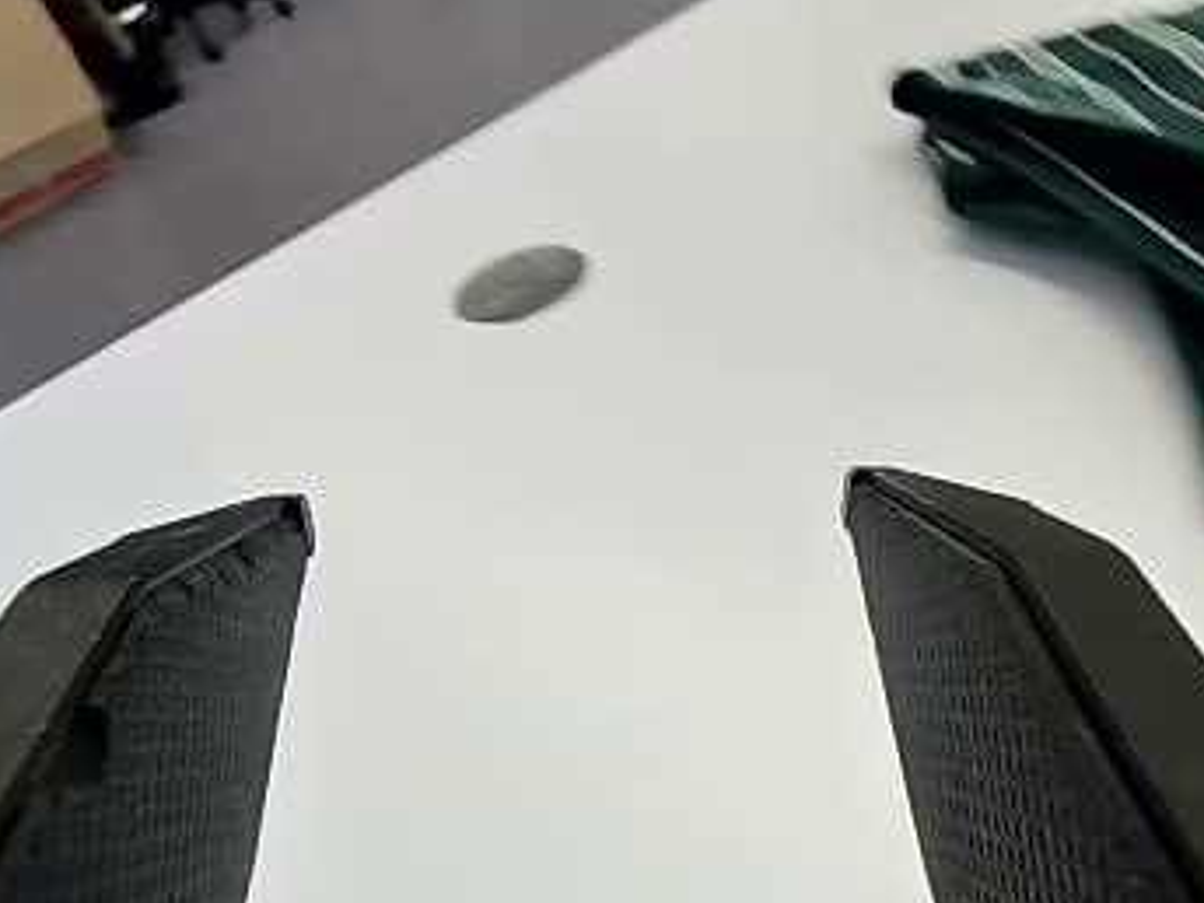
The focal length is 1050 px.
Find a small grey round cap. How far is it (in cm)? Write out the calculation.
Position in the image: (523, 285)
Edge pixels: (457, 311), (586, 256)
Size in the image = sqrt((586 - 457)**2 + (311 - 256)**2) = 140 px
True size ~ 5.7 cm
Depth = focal length * true size / size in the image = 1050 * 5.7 / 140 = 42.8 cm
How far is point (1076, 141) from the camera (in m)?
0.32
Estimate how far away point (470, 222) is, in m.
0.47
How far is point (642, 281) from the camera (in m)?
0.40
